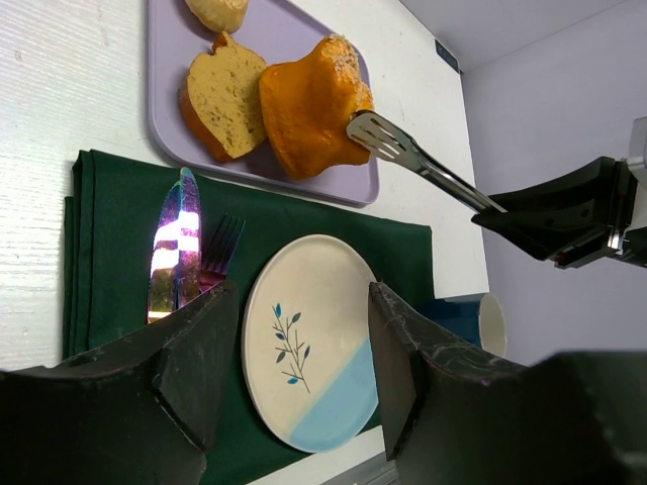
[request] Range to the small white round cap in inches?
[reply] Not in the image.
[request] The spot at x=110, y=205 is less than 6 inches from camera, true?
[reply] No.
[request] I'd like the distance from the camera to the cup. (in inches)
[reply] 17.1 inches.
